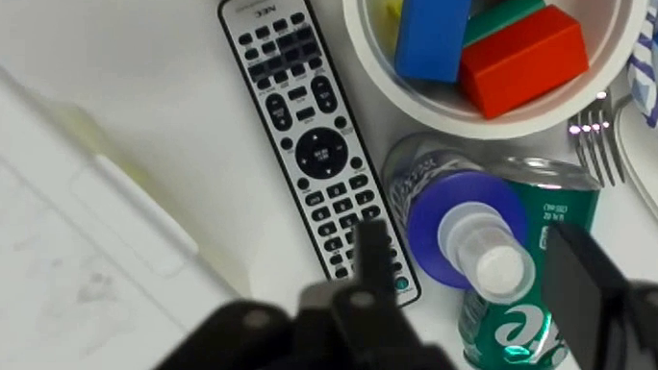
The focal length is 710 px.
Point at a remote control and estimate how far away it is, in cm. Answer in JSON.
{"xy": [275, 37], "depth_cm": 40.8}
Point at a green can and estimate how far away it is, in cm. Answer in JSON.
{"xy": [510, 333], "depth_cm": 40.8}
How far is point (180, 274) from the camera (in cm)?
32.3
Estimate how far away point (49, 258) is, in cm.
32.4
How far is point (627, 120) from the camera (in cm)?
42.6
